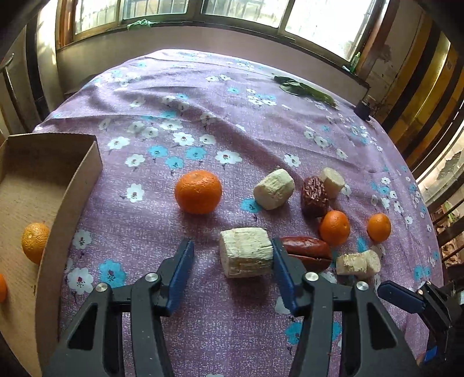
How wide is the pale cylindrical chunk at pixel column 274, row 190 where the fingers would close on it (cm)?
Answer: 3.9 centimetres
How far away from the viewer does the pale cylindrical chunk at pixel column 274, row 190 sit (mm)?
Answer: 146 millimetres
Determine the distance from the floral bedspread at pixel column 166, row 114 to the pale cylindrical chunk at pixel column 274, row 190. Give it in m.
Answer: 0.177 metres
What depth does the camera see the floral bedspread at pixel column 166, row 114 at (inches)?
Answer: 8.4 inches
